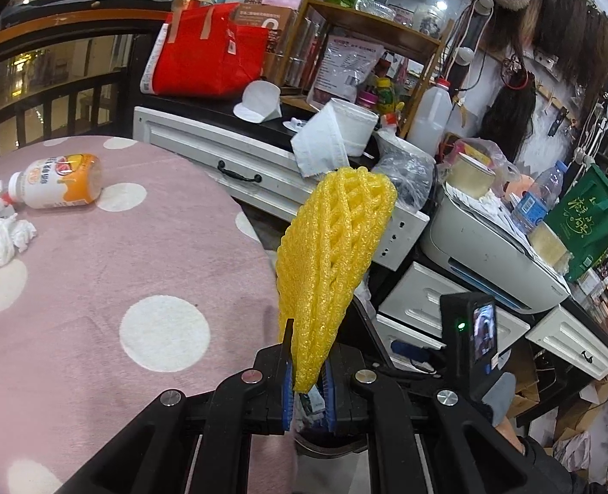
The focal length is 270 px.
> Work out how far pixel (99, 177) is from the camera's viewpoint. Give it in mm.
about 243 millimeters
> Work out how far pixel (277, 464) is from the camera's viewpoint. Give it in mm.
about 124 millimeters
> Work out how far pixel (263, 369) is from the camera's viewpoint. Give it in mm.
about 79 millimeters
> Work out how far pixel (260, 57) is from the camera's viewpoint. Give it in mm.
about 580 millimeters
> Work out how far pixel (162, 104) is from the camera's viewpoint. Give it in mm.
about 535 millimeters
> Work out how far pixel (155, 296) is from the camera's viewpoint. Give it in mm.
about 192 millimeters
